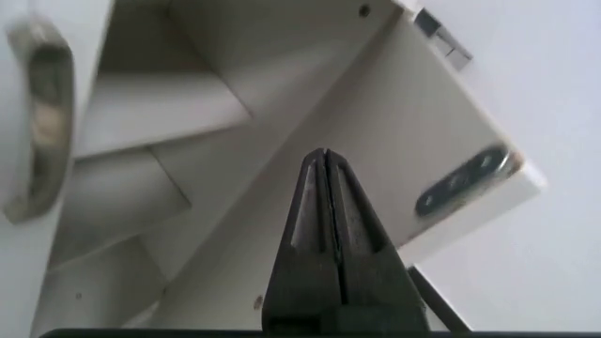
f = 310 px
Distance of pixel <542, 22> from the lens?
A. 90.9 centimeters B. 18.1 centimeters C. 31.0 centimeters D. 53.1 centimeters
D. 53.1 centimeters
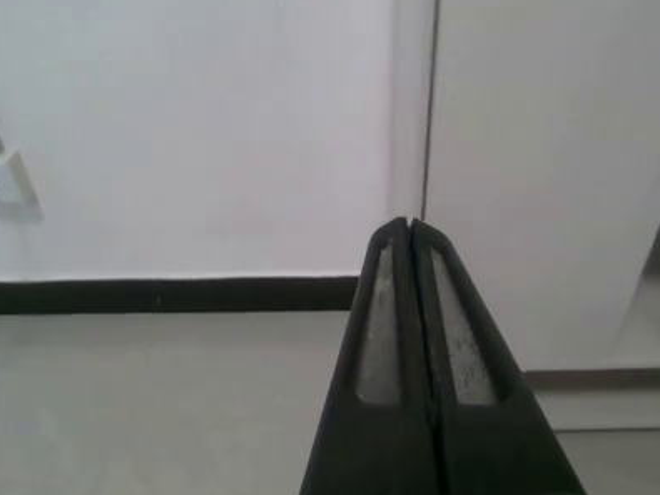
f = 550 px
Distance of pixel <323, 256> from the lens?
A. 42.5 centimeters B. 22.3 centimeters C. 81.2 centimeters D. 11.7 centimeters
C. 81.2 centimeters
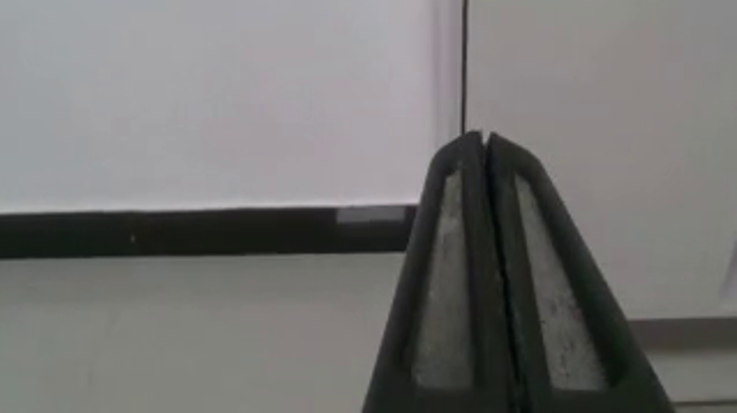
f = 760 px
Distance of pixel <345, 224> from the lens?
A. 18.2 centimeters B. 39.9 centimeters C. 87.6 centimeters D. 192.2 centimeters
C. 87.6 centimeters
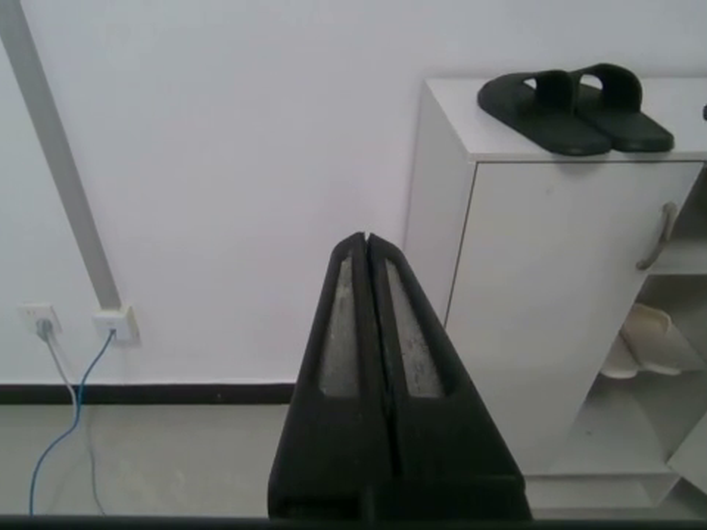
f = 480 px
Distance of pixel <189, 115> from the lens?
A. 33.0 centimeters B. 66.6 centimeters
B. 66.6 centimeters
